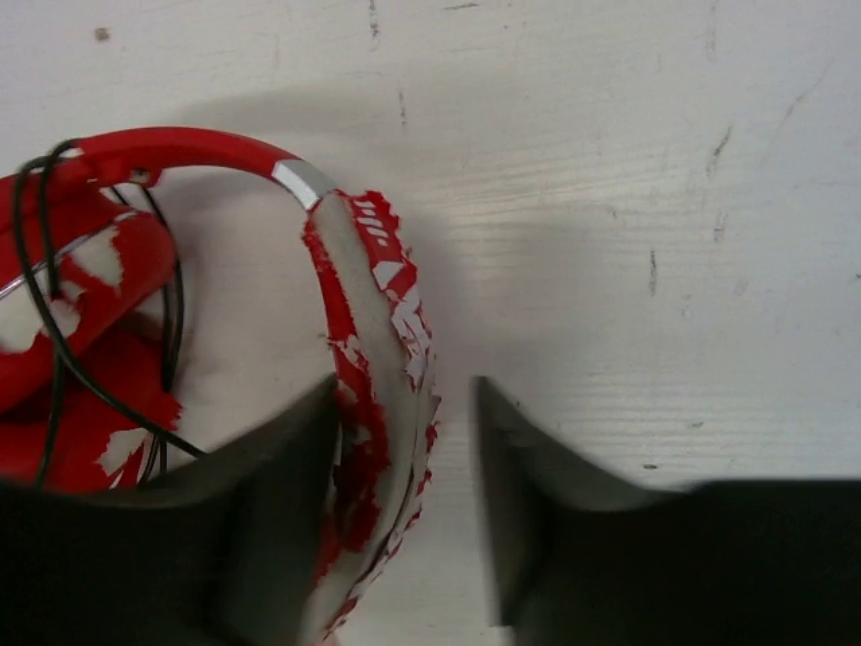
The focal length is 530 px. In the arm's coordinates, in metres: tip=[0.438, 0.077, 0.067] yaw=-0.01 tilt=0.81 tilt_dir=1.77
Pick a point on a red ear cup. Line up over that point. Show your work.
Red ear cup: pixel (81, 404)
Going straight down, the gripper lands at: (408, 389)
Gap right in the image ≈ -0.115 m
Gap up in the image ≈ -0.011 m
Image right, in the arm's axes = (cos(yaw), sin(yaw)) = (cos(-0.01), sin(-0.01)) = (1.000, -0.010)
Image up, in the arm's axes = (-sin(yaw), cos(yaw)) = (0.010, 1.000)
Move = gap right × image right + gap up × image up = -0.115 × (1.000, -0.010) + (-0.011) × (0.010, 1.000) = (-0.115, -0.010) m
Goal = tip + move = (0.438, 0.077) + (-0.115, -0.010) = (0.323, 0.067) m
Length of the move = √((-0.115)² + (-0.010)²) = 0.115 m
Already lined up (within 0.02 m)? 0.115 ≥ 0.02, so no
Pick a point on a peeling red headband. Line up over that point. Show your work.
Peeling red headband: pixel (377, 337)
Going straight down, the gripper lands at: (408, 389)
Gap right in the image ≈ -0.003 m
Gap up in the image ≈ 0.017 m
Image right, in the arm's axes = (cos(yaw), sin(yaw)) = (cos(-0.01), sin(-0.01)) = (1.000, -0.010)
Image up, in the arm's axes = (-sin(yaw), cos(yaw)) = (0.010, 1.000)
Move = gap right × image right + gap up × image up = -0.003 × (1.000, -0.010) + 0.017 × (0.010, 1.000) = (-0.003, 0.017) m
Goal = tip + move = (0.438, 0.077) + (-0.003, 0.017) = (0.435, 0.094) m
Length of the move = √((-0.003)² + 0.017²) = 0.017 m
Already lined up (within 0.02 m)? 0.017 < 0.02, so yes
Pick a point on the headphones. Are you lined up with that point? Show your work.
Headphones: pixel (94, 269)
Going straight down, the gripper lands at: (408, 389)
Gap right in the image ≈ -0.100 m
Gap up in the image ≈ 0.034 m
Image right, in the arm's axes = (cos(yaw), sin(yaw)) = (cos(-0.01), sin(-0.01)) = (1.000, -0.010)
Image up, in the arm's axes = (-sin(yaw), cos(yaw)) = (0.010, 1.000)
Move = gap right × image right + gap up × image up = -0.100 × (1.000, -0.010) + 0.034 × (0.010, 1.000) = (-0.100, 0.035) m
Goal = tip + move = (0.438, 0.077) + (-0.100, 0.035) = (0.338, 0.112) m
Length of the move = √((-0.100)² + 0.035²) = 0.106 m
Lined up (within 0.02 m)? 0.106 ≥ 0.02, so no
